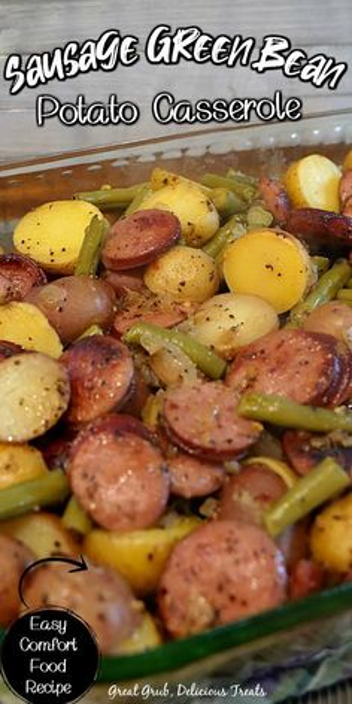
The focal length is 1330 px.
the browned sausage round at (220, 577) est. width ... 0.038 metres
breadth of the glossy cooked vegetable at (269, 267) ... 0.034 metres
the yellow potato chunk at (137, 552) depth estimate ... 0.391 metres
